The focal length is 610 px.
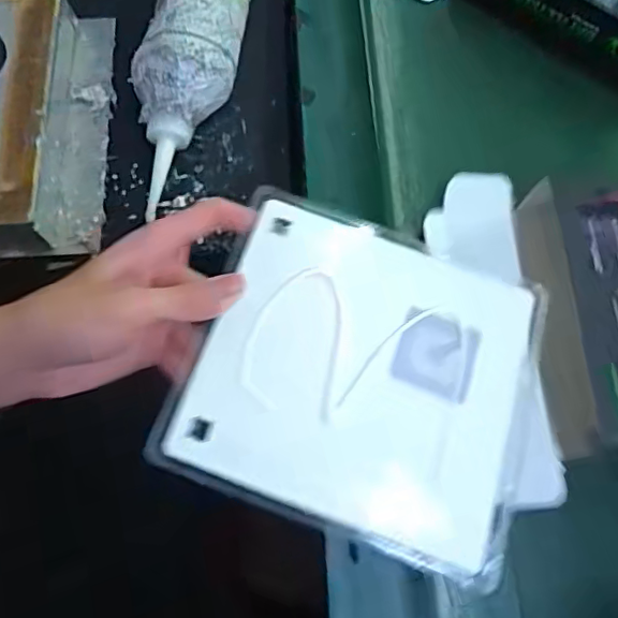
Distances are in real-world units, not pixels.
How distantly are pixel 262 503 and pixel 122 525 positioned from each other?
202 millimetres

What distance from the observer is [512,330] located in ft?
1.095

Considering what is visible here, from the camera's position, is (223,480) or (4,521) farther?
(4,521)

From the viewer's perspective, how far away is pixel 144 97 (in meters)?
0.400

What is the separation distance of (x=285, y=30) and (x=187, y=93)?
14.4 cm

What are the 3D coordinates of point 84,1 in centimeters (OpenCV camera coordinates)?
(-20.2, -27.6, 50.9)

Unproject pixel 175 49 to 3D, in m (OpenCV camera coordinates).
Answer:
(-0.089, -0.173, 0.385)

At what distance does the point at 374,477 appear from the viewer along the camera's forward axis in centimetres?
30.8

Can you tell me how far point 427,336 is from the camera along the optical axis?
1.079 feet

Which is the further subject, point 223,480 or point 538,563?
point 538,563

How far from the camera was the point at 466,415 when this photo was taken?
0.319m

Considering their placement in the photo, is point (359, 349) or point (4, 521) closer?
point (359, 349)

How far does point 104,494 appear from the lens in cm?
46.6

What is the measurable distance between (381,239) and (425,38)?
209mm

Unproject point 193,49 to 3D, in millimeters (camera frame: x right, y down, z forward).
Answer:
(-78, -174, 387)

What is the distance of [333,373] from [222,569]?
21.4 cm

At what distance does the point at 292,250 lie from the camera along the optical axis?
335 millimetres

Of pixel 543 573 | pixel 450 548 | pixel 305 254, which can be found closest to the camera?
pixel 450 548

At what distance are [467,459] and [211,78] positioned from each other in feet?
0.922

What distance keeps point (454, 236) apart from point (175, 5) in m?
0.244

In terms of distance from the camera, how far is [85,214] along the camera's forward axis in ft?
1.403

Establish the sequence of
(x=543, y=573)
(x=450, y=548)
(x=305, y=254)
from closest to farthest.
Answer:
(x=450, y=548), (x=305, y=254), (x=543, y=573)

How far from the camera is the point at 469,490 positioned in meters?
0.308
